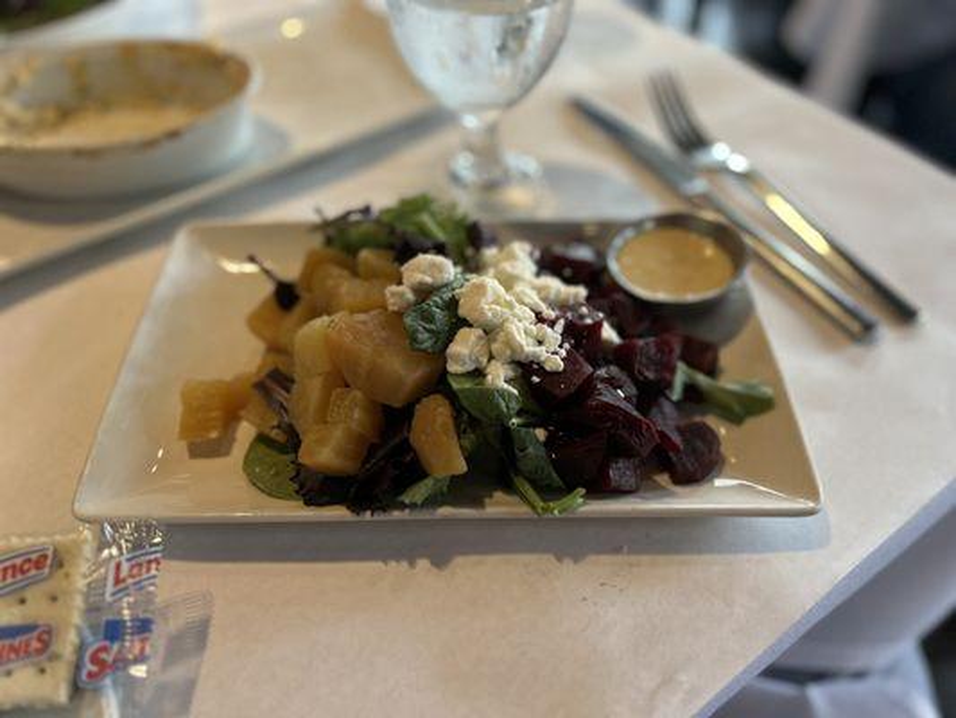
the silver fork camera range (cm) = 62
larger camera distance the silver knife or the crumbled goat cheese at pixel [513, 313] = silver knife
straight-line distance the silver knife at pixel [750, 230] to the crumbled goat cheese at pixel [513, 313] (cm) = 18
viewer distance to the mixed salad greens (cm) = 44
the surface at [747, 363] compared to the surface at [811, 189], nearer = surface at [747, 363]
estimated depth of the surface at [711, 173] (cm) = 64
